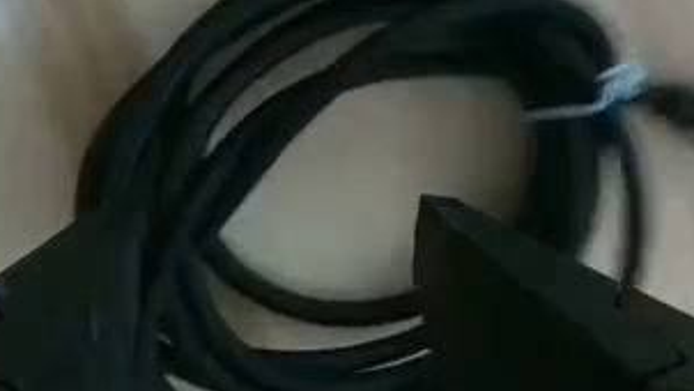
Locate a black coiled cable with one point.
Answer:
[375,194]

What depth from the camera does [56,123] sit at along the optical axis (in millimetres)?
115

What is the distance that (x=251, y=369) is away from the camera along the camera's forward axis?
0.430ft

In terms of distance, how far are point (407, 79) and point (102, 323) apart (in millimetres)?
68

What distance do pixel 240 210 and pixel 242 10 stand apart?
0.113ft

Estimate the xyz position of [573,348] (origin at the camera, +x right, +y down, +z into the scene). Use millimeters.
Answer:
(20, 14, 74)

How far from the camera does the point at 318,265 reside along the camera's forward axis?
0.136 metres

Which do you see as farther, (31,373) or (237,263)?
(237,263)

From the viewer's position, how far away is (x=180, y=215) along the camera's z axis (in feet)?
0.388

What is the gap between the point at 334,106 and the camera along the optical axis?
127 mm

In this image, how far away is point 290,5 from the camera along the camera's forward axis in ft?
0.383

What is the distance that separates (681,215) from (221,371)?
9.0cm

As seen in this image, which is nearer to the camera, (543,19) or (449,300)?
(449,300)

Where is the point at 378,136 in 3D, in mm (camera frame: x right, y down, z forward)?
(5, -10, 131)

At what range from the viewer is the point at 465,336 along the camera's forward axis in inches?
3.79

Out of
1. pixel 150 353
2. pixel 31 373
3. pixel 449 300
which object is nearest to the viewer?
pixel 31 373

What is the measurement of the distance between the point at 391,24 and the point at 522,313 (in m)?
0.056

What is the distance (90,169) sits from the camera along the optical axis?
117 millimetres
